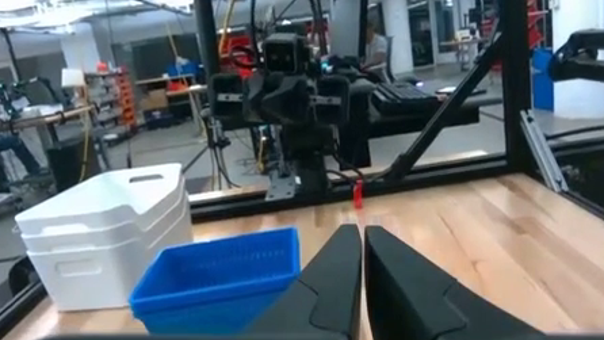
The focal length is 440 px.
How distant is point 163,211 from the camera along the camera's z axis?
1.856 feet

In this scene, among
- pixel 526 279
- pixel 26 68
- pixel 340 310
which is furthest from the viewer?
pixel 26 68

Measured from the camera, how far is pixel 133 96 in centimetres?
429.8

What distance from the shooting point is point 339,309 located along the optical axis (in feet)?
0.211

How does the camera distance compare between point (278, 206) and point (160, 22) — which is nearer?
point (278, 206)

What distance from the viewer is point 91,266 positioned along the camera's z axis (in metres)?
0.499

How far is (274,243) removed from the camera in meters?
0.406

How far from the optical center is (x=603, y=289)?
33.4 cm

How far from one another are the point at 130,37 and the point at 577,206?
4630 millimetres

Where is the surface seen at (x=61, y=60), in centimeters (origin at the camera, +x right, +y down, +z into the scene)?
(-239.8, -109.8, 445.9)

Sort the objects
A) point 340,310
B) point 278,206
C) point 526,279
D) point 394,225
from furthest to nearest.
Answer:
point 278,206 > point 394,225 > point 526,279 > point 340,310

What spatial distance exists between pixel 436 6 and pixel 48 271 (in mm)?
4018

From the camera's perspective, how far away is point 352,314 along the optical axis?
0.208 feet

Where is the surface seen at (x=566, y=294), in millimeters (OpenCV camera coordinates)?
(211, 99, 337)

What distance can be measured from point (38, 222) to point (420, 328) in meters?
0.542

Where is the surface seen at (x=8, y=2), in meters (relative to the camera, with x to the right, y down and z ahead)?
(-2.767, -1.589, 4.223)

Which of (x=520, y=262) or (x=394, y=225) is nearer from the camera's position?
(x=520, y=262)

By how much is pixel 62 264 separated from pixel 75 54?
181.71 inches

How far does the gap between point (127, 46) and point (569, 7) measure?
13.200 ft

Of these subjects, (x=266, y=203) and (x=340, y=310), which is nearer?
(x=340, y=310)

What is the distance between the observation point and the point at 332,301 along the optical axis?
6.7 centimetres

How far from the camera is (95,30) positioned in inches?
173.86

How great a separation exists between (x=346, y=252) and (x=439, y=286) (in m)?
0.021
